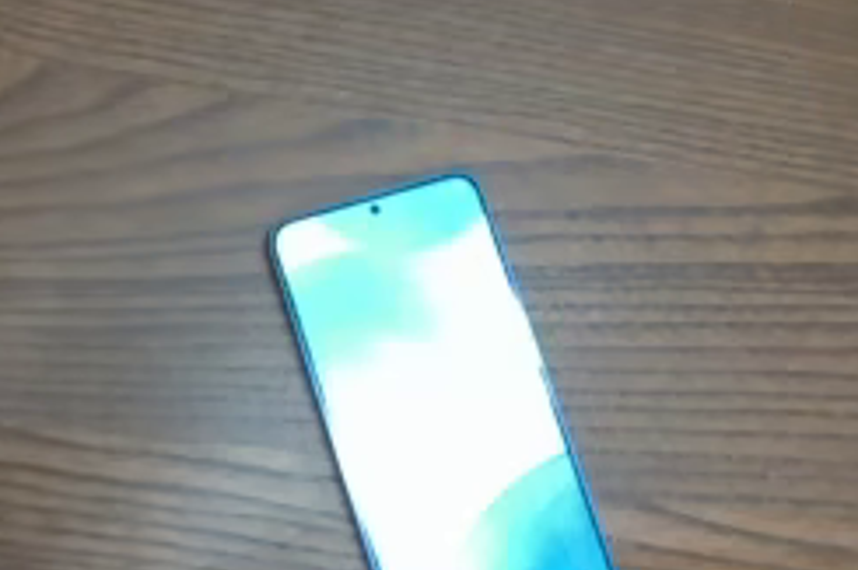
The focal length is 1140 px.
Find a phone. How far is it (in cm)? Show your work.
Position in the image: (421, 354)
Opposite edges: (336, 463), (553, 393)
Apparent span = √((553 - 336)² + (463 - 393)²) = 228 px
Actual span ≈ 7.6 cm
Distance = focal length · actual span / apparent span = 1140 · 7.6 / 228 = 38.0 cm
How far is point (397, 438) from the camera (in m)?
0.369
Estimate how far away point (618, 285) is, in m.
0.399
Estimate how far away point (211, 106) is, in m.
0.388
